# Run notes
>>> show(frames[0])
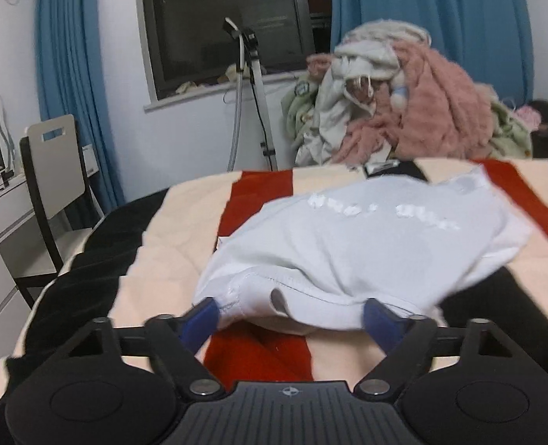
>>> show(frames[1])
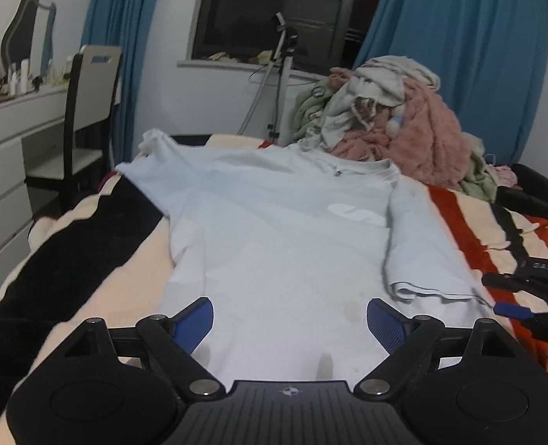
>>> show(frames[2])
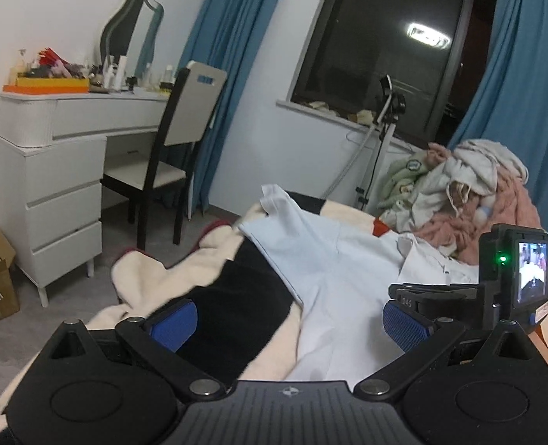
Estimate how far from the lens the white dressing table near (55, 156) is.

Close to 684 mm.

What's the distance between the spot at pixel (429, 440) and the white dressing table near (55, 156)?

~987 mm

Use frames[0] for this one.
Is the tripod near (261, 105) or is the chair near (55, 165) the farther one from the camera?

The tripod is the farther one.

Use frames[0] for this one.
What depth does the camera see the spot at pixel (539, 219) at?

It's 265 mm away.

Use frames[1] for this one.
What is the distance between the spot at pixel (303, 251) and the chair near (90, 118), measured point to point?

Close to 1126 mm.

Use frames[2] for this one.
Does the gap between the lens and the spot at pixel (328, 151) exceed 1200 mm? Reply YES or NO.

YES

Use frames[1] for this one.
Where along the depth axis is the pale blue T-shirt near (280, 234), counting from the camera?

363 mm from the camera.

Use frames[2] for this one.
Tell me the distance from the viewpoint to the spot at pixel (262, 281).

It's 321 mm away.

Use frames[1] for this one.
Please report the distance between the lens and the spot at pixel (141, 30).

That's 1294 mm.

